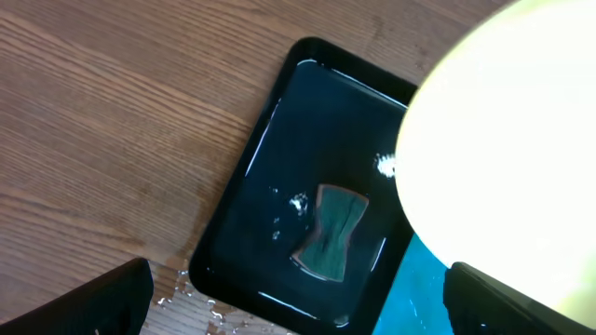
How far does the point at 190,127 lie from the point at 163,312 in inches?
7.66

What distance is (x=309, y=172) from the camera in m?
0.327

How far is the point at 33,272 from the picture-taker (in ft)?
0.989

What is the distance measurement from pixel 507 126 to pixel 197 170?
27.2 cm

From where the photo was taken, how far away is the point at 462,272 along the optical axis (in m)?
0.087

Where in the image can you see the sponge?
[328,244]

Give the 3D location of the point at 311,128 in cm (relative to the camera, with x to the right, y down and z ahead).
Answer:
(1.4, -4.3, 32.9)

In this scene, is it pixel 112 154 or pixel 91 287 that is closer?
pixel 91 287

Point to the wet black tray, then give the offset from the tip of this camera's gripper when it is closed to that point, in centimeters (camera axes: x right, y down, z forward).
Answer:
(270, 158), offset (-2.9, -4.4, 22.9)

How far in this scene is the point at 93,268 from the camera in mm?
306

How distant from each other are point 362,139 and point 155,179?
225 millimetres

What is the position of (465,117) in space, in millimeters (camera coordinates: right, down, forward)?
(92, -28, 167)

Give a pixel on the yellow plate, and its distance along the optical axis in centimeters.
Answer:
(512, 140), 17.5 centimeters

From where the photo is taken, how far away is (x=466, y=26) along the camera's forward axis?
13.92 inches

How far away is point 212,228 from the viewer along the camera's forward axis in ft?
1.001

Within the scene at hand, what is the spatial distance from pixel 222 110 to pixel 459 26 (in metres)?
0.292

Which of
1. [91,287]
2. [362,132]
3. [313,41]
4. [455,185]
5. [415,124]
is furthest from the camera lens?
[362,132]

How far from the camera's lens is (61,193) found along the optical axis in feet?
1.008

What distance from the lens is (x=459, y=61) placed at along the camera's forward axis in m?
0.149

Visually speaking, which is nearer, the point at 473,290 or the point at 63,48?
the point at 473,290
